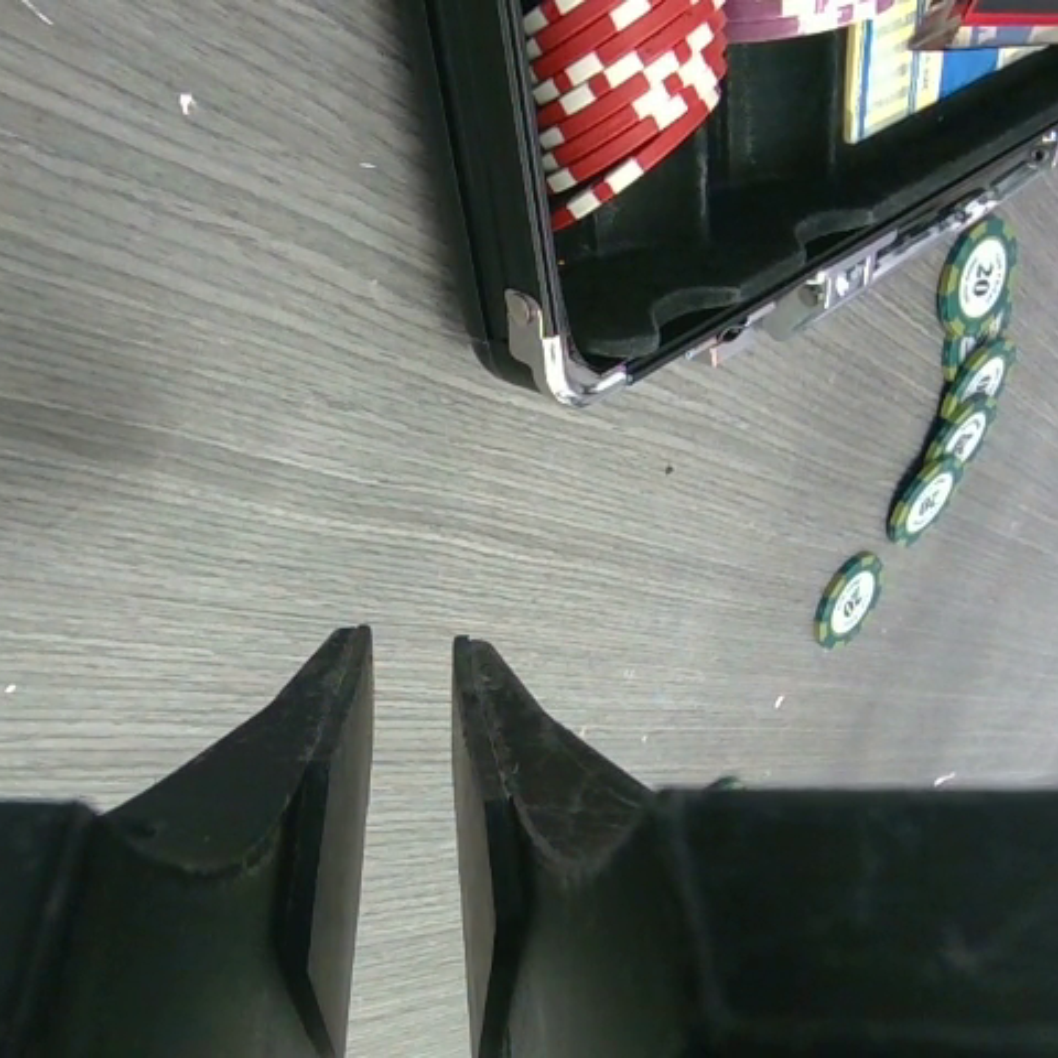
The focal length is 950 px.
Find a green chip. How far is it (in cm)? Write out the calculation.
Location: (854, 589)
Edges: (824, 644), (874, 553)
Span in pixels = sqrt((874 - 824)^2 + (644 - 553)^2) = 104 px
Actual span ≈ 3.9 cm
Depth = focal length * actual span / span in pixels = 950 * 3.9 / 104 = 35.6 cm
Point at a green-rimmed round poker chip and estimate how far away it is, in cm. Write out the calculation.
Location: (984, 373)
Edges: (955, 413), (1008, 343)
Span in pixels = sqrt((1008 - 955)^2 + (413 - 343)^2) = 88 px
Actual span ≈ 3.3 cm
Depth = focal length * actual span / span in pixels = 950 * 3.3 / 88 = 35.6 cm
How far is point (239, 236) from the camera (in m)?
0.168
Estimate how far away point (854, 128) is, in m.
0.214
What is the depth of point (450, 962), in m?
0.299
